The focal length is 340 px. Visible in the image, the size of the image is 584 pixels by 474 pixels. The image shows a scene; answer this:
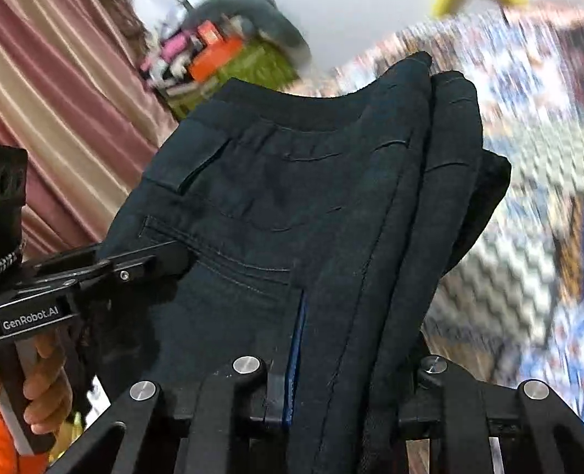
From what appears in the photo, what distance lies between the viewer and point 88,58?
1.410 metres

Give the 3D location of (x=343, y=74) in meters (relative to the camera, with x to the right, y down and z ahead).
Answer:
(0.112, -0.373, 0.713)

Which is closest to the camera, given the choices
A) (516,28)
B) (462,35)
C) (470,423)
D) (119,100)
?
(470,423)

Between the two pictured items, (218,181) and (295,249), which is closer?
(295,249)

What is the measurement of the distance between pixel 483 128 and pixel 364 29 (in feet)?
4.036

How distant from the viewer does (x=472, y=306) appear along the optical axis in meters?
0.260

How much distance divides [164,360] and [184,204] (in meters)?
0.088

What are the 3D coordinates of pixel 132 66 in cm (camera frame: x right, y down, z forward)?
(-94.3, -94.2, 160.2)

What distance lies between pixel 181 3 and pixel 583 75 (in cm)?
190.2

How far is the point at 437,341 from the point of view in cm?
26.4

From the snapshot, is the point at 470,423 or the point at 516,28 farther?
the point at 516,28

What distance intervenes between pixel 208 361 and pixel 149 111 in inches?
74.11

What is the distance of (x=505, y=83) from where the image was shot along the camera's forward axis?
0.441 metres

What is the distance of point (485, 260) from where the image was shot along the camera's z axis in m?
0.272

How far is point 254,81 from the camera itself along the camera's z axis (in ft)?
4.842

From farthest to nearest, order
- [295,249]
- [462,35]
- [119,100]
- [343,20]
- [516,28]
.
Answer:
1. [119,100]
2. [343,20]
3. [462,35]
4. [516,28]
5. [295,249]

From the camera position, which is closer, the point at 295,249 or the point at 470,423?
the point at 470,423

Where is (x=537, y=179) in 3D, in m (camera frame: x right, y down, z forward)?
(0.242, -0.055, 0.269)

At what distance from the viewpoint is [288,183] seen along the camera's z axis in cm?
17.8

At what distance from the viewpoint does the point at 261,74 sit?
150.3 cm

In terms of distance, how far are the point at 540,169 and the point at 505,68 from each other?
30.1cm

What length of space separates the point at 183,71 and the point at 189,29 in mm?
243

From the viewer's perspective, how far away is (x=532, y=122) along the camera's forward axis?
379mm
